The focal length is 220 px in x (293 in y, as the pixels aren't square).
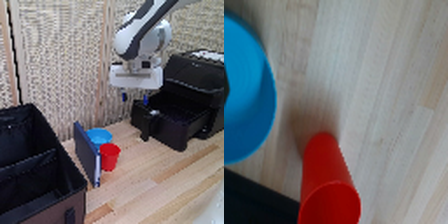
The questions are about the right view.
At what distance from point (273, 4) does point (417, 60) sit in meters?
0.185

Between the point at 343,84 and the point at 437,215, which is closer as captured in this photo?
the point at 343,84

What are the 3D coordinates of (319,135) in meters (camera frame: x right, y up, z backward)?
(-0.022, -0.024, -0.304)

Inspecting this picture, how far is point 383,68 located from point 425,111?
85 mm

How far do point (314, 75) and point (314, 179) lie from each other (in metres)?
0.099

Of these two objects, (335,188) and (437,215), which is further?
(437,215)

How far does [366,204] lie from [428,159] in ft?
0.373

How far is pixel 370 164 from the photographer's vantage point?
34.8cm

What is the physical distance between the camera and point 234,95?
10.88 inches

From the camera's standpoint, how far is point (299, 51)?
10.71 inches

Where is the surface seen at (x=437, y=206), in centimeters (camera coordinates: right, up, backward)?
(18.1, -12.6, -40.3)

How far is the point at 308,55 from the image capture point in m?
0.275

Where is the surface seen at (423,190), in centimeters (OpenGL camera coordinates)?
(14.7, -9.9, -38.2)

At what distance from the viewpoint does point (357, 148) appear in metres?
0.332

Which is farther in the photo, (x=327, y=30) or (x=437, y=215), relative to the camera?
(x=437, y=215)

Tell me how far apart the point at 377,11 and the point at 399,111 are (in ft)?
0.363

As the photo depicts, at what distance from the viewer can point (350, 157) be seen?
1.101 ft

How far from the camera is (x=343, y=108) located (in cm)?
30.5

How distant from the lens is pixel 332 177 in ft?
0.769

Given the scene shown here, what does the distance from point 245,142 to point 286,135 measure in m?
0.057

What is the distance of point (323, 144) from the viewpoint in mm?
284
